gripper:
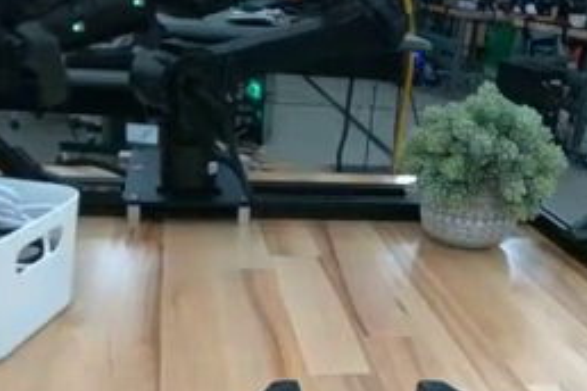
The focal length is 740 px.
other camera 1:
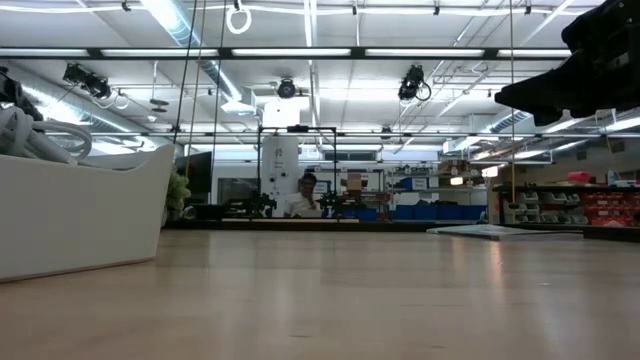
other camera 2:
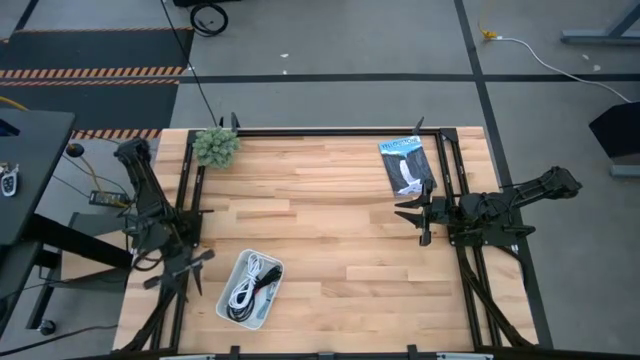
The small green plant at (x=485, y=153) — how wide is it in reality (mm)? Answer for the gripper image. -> 139 millimetres.
